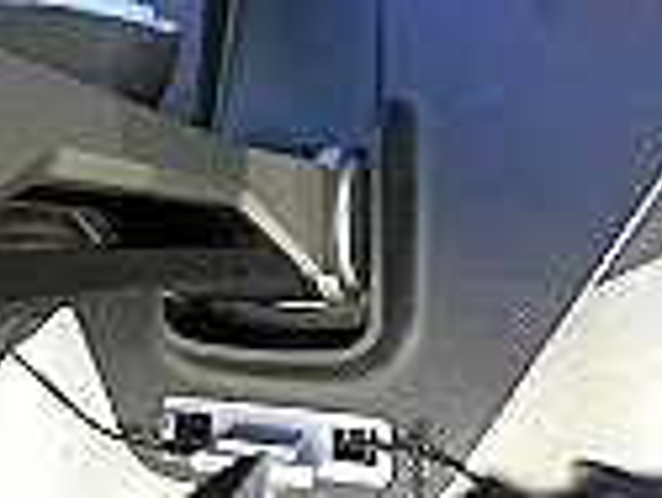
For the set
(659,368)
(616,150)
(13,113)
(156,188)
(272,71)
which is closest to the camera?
(13,113)

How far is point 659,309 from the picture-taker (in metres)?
0.58

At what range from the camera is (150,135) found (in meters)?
0.19

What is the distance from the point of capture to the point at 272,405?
406 mm

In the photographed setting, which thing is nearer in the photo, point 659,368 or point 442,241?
point 442,241

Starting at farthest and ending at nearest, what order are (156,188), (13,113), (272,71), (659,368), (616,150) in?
(659,368) → (272,71) → (616,150) → (156,188) → (13,113)

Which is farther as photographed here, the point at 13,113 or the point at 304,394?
the point at 304,394

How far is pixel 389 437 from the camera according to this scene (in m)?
0.36

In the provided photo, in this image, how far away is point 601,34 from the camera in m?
0.35

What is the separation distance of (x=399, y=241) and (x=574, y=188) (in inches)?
5.36

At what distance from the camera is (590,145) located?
1.141ft

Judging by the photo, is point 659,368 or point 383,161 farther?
point 659,368

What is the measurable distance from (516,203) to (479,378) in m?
0.14

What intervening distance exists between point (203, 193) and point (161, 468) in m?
0.35

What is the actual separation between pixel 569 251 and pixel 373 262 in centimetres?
14.5

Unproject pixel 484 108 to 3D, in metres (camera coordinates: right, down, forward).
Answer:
(0.121, -0.110, 0.369)

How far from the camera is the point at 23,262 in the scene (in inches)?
6.24

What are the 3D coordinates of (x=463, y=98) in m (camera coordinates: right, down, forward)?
(0.105, -0.120, 0.373)

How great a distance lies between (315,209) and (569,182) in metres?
0.20

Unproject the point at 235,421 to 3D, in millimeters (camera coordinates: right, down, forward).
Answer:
(-81, 148, 412)

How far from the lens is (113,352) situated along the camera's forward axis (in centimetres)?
47.2

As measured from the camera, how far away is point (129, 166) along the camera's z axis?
0.18 m

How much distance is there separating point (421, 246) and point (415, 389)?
0.11 metres
